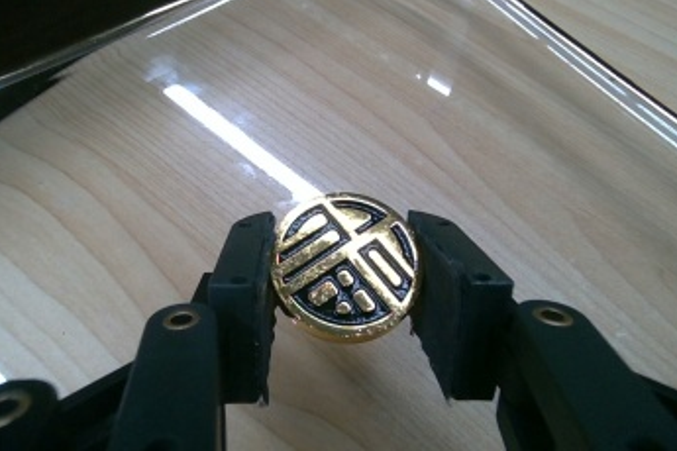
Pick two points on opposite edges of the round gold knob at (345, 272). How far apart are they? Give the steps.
Physical size ≈ 3.3 cm
Opposite edges: (345, 195), (345, 340)
Apparent size = 340 − 195 = 145 px
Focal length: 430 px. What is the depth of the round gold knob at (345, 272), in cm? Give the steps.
Depth = focal length × physical size / apparent size = 430 × 3.3 / 145 = 9.8 cm
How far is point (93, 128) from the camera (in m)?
0.17
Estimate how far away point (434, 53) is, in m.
0.18
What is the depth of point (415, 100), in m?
0.17
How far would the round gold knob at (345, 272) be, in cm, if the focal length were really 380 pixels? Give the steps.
Depth = focal length × physical size / apparent size = 380 × 3.3 / 145 = 8.6 cm
